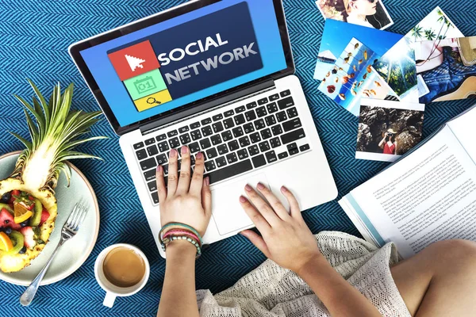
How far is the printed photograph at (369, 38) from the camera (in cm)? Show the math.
Opposite edges: (325, 21), (401, 37)
Physical span ≈ 18.8 cm
Span in the image = √((401 - 325)² + (37 - 21)²) = 78 px
Focal length ≈ 380 px
Depth = focal length · physical span / span in the image = 380 · 18.8 / 78 = 91.6 cm
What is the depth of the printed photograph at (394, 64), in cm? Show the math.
Opposite edges: (385, 52), (416, 89)
Physical span ≈ 11.4 cm
Span in the image = √((416 - 385)² + (89 - 52)²) = 48 px
Depth = focal length · physical span / span in the image = 380 · 11.4 / 48 = 90.2 cm
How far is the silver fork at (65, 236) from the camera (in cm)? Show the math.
Opposite edges: (85, 204), (24, 306)
Physical span ≈ 26.3 cm
Span in the image = √((85 - 24)² + (306 - 204)²) = 119 px
Depth = focal length · physical span / span in the image = 380 · 26.3 / 119 = 84.0 cm
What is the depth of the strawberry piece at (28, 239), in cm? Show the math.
Opposite edges: (26, 226), (32, 249)
Physical span ≈ 4.8 cm
Span in the image = √((32 - 26)² + (249 - 226)²) = 24 px
Depth = focal length · physical span / span in the image = 380 · 4.8 / 24 = 76.0 cm
